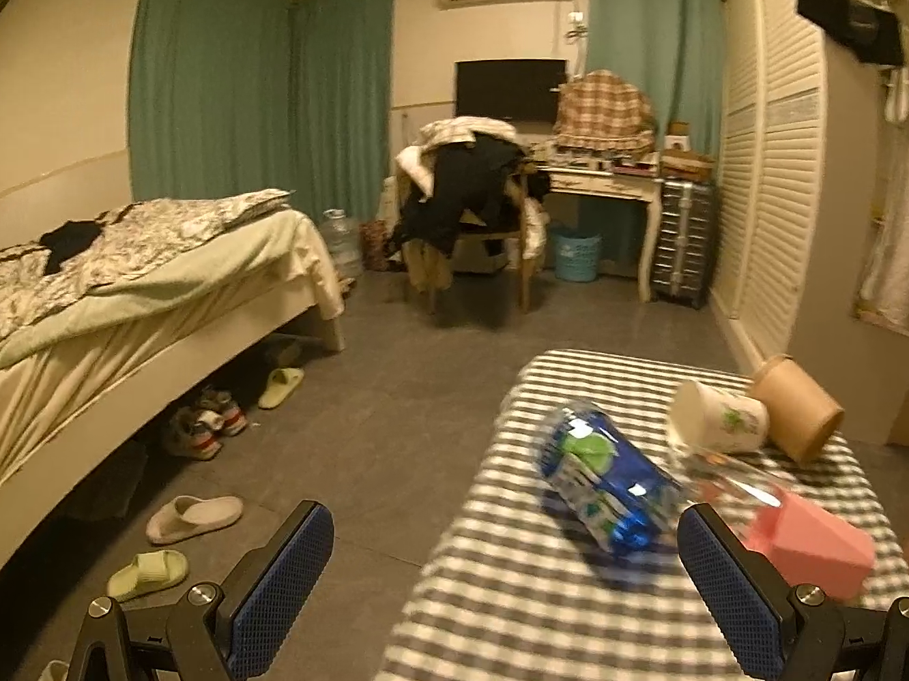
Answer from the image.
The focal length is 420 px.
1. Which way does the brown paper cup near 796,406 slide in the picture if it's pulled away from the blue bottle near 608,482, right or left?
right
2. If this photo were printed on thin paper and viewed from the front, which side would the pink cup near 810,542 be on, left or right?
right
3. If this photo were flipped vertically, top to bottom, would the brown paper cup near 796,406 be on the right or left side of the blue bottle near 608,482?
right
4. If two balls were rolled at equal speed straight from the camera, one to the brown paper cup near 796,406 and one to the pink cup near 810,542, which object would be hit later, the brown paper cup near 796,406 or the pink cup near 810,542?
the brown paper cup
